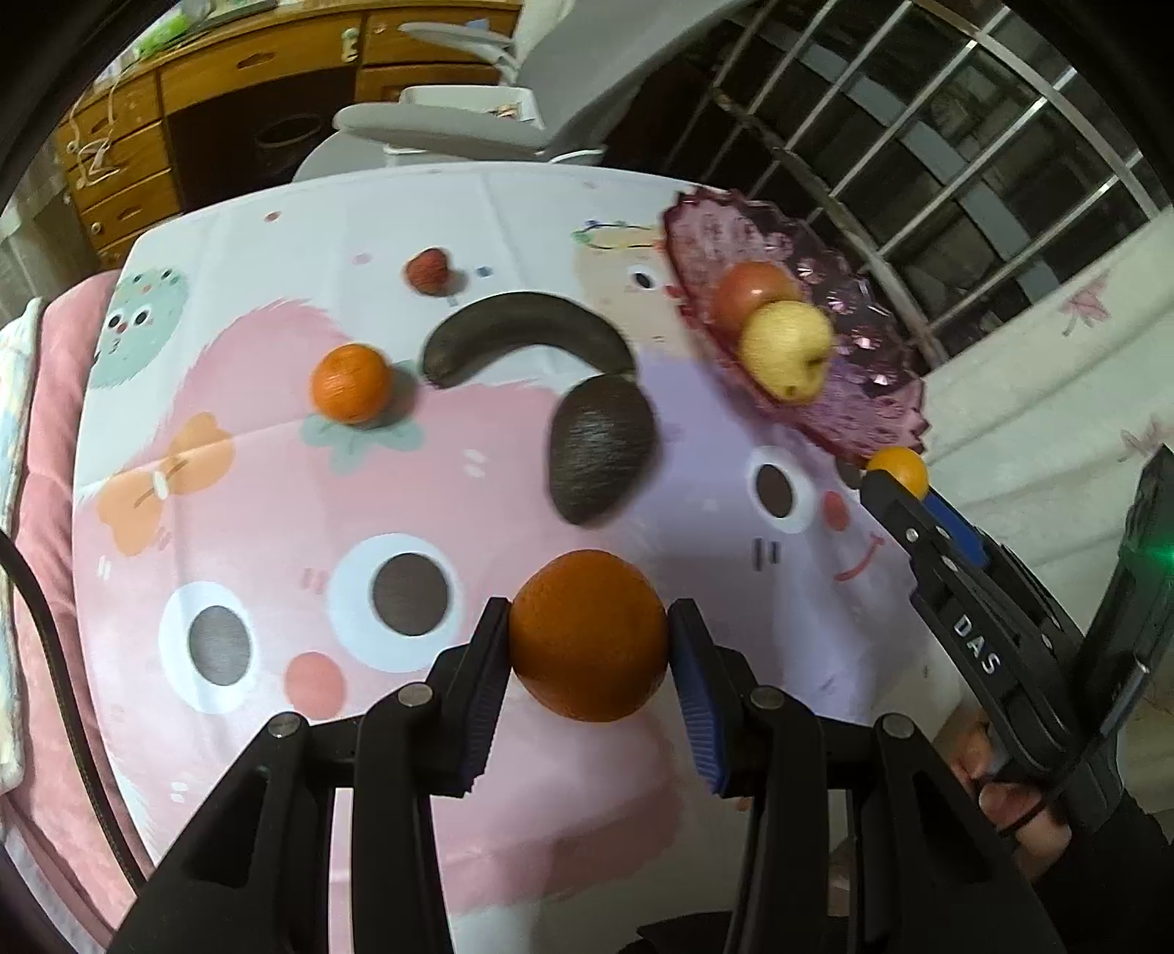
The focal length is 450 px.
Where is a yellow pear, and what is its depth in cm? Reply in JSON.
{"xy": [789, 339], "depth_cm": 24.5}
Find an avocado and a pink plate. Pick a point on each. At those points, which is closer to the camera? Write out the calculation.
Avocado: at (601, 445), depth ≈ 21.2 cm
Pink plate: at (866, 409), depth ≈ 32.8 cm
Depths: 21.2 < 32.8
Closer to the camera: avocado
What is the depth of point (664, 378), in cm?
30.0
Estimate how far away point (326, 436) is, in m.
0.215
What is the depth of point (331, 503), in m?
0.206
